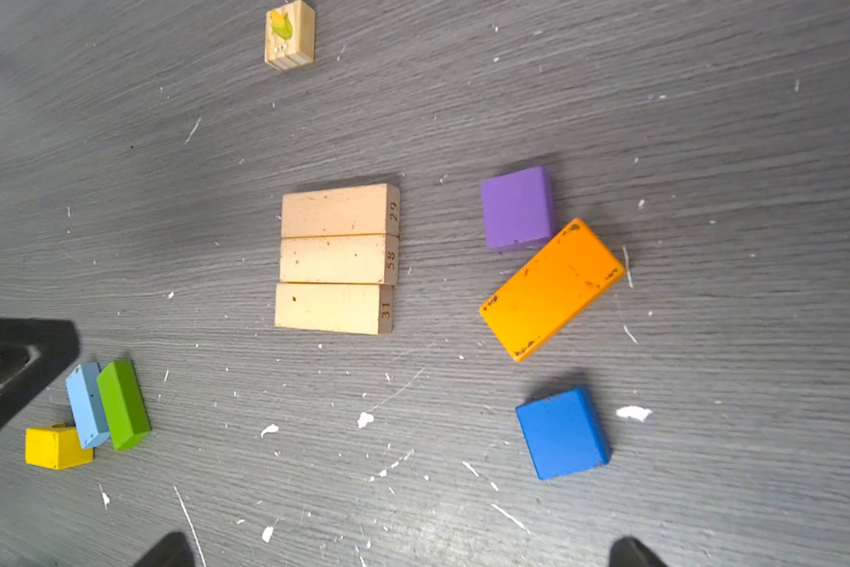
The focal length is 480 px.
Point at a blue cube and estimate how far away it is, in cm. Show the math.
Pixel: (564, 435)
Opposite edges: (528, 446), (598, 423)
Apparent size = √((598 − 528)² + (446 − 423)²) = 74 px
Real size ≈ 3.0 cm
Distance = focal length × real size ÷ apparent size = 480 × 3.0 ÷ 74 = 19.5 cm
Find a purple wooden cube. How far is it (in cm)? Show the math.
Pixel: (517, 195)
Opposite edges: (512, 173), (523, 247)
Apparent size = √((523 − 512)² + (247 − 173)²) = 75 px
Real size ≈ 3.2 cm
Distance = focal length × real size ÷ apparent size = 480 × 3.2 ÷ 75 = 20.5 cm
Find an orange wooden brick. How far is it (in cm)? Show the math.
Pixel: (574, 269)
Opposite edges: (498, 336), (602, 243)
Apparent size = √((602 − 498)² + (336 − 243)²) = 140 px
Real size ≈ 5.7 cm
Distance = focal length × real size ÷ apparent size = 480 × 5.7 ÷ 140 = 19.5 cm
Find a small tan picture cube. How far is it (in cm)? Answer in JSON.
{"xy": [289, 23], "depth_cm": 29.2}
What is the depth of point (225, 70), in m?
0.34
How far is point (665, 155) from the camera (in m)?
0.20
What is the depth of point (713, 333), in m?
0.19
